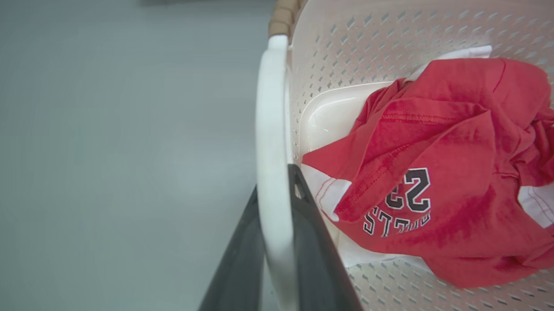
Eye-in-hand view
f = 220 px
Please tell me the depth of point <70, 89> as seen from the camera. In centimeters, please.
22.0 cm
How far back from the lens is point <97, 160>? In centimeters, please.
21.8 cm
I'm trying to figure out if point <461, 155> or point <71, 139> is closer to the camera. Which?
point <461, 155>
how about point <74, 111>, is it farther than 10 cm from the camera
yes
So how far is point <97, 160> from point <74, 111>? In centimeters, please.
5.9 cm
